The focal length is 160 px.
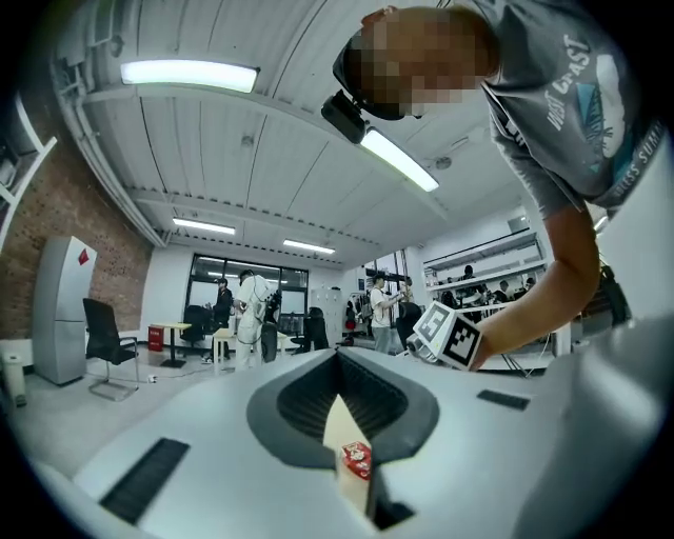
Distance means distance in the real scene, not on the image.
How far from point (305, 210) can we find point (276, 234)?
1328 mm

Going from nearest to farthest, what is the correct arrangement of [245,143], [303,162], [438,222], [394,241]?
1. [245,143]
2. [303,162]
3. [438,222]
4. [394,241]

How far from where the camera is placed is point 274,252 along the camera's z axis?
16.347 feet

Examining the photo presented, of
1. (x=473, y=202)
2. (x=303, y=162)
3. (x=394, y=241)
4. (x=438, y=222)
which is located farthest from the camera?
(x=394, y=241)

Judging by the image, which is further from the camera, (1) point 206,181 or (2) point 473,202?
(2) point 473,202

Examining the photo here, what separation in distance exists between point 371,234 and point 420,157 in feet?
7.501

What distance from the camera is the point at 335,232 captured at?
12.653 ft

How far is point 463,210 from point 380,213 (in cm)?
187.7

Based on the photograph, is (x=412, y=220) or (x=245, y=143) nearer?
(x=245, y=143)

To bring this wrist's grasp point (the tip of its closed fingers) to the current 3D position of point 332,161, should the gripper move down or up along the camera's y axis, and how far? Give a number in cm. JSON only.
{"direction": "up", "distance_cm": 155.4}

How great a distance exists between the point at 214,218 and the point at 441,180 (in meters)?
4.519

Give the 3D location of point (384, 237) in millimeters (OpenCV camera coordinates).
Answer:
(1304, -923, 4105)

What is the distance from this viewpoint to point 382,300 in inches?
103.97

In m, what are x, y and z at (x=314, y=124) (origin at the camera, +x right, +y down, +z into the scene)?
(-0.219, -1.471, 1.241)

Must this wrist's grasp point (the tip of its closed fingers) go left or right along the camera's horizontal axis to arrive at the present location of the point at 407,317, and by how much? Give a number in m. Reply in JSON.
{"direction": "right", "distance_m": 0.714}

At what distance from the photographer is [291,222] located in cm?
327.4

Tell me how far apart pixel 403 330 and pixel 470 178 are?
2687 millimetres

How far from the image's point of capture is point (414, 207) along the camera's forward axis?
9.399ft

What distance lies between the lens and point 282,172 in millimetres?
2032

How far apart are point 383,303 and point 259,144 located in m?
2.971

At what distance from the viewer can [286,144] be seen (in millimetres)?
1609

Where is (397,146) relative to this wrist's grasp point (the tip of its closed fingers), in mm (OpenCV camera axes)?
(608, -1314, 1187)

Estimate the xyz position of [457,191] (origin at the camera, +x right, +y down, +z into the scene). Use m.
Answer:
(2.189, -1.460, 2.275)

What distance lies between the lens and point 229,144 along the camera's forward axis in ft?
4.763

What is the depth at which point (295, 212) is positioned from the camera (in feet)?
9.857

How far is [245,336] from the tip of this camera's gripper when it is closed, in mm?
2052
